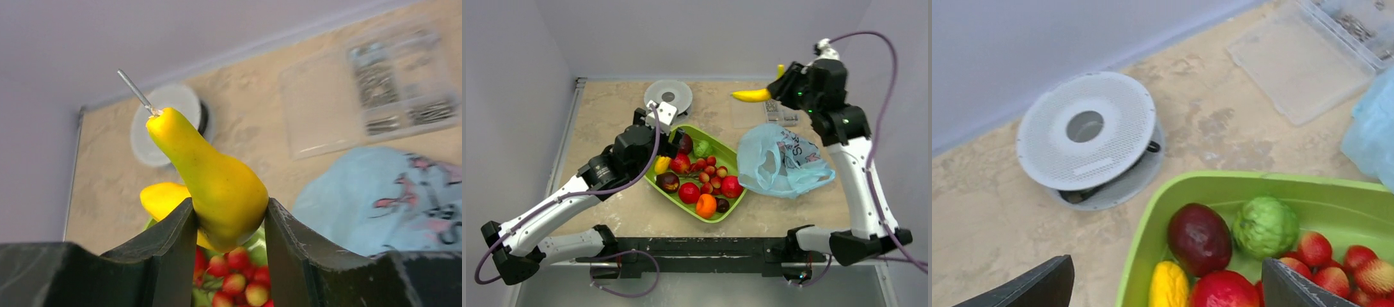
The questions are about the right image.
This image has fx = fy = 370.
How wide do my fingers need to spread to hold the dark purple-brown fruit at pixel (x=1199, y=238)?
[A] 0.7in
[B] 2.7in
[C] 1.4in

[B]

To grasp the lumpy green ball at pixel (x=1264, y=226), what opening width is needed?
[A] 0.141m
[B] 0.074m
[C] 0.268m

[B]

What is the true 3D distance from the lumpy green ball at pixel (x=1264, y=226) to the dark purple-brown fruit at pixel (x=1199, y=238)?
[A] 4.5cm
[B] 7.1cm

[B]

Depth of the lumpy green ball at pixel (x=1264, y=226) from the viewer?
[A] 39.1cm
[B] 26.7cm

[A]

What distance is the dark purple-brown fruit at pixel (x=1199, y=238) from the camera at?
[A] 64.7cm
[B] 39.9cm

[B]

